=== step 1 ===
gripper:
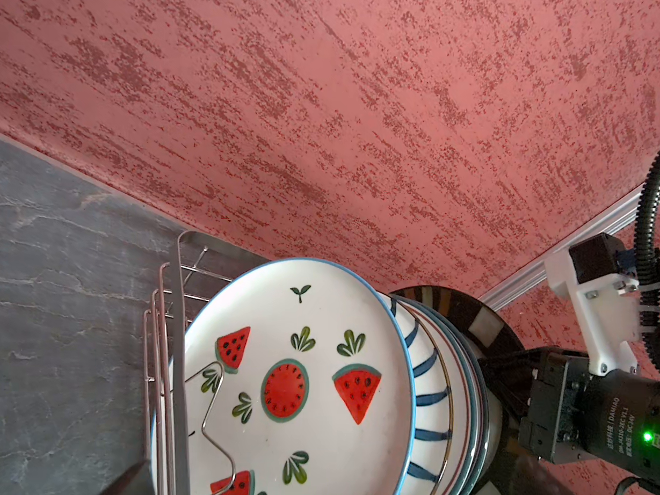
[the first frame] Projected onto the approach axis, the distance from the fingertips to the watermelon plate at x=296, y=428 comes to 5 inches.
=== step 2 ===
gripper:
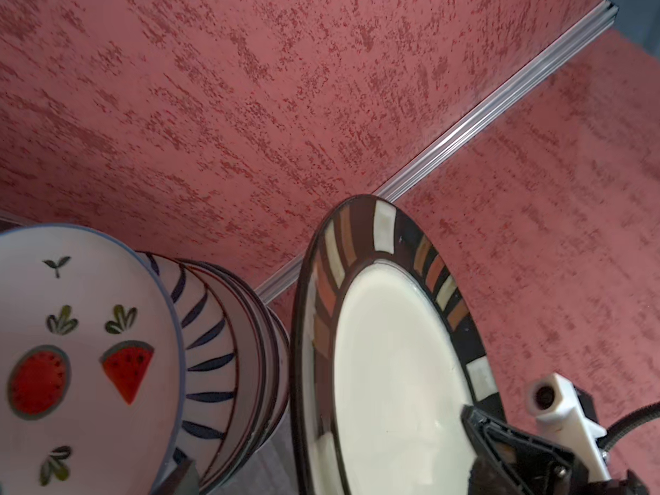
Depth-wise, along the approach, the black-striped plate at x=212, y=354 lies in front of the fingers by 7 inches.
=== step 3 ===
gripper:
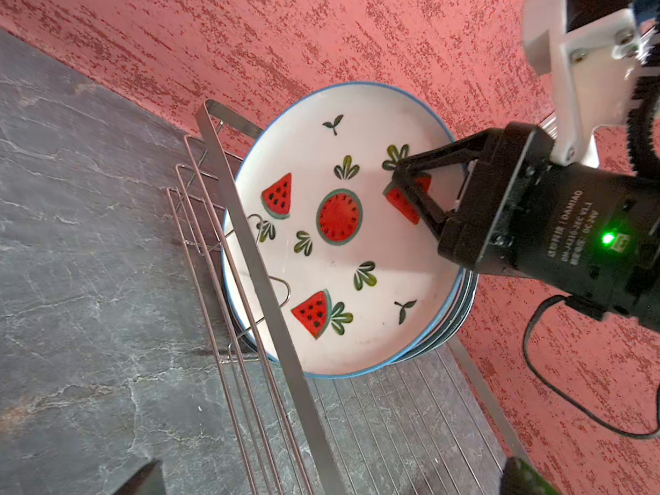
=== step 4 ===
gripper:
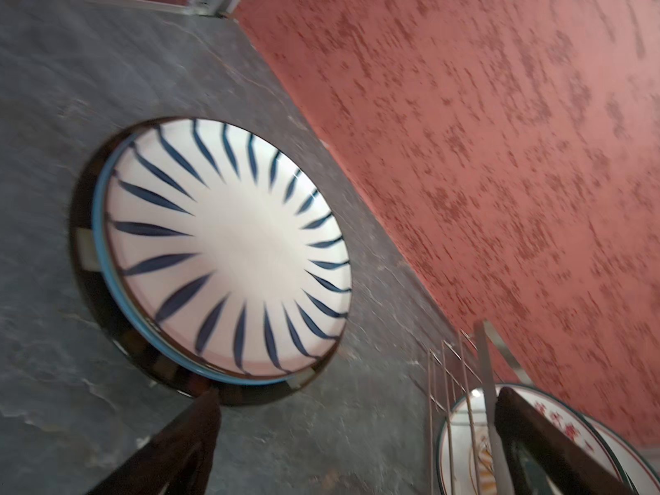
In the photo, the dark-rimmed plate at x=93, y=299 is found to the left of the gripper.
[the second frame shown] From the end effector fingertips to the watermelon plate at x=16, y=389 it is 9 inches.
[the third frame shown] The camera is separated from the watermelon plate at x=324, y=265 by 11 inches.
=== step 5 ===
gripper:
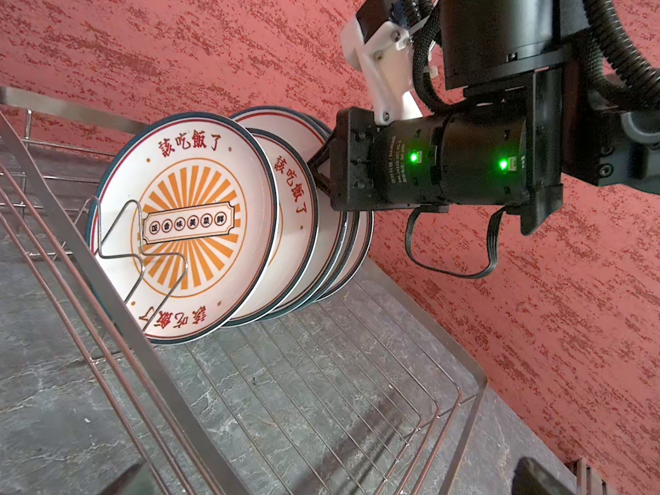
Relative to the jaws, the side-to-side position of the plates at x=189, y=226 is 5 inches to the left.
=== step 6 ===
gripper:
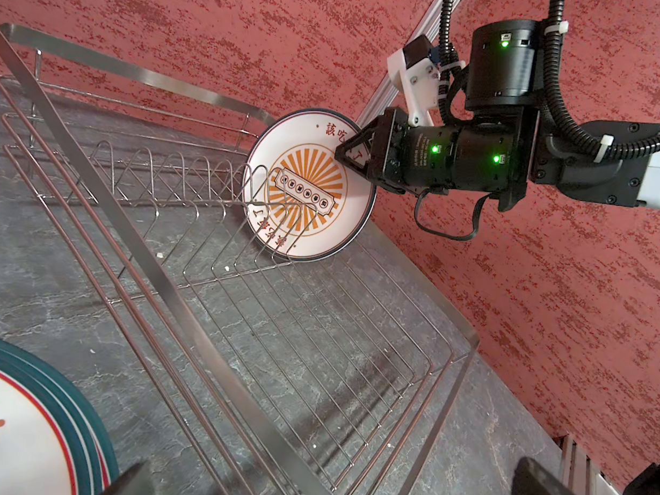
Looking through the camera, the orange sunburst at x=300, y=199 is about 18 inches away.
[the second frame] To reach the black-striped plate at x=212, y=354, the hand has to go left.
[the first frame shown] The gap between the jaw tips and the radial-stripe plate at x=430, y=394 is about 7 inches.
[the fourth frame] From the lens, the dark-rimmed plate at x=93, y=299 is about 5 inches away.
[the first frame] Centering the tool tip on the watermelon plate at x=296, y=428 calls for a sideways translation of 1 inch to the left.
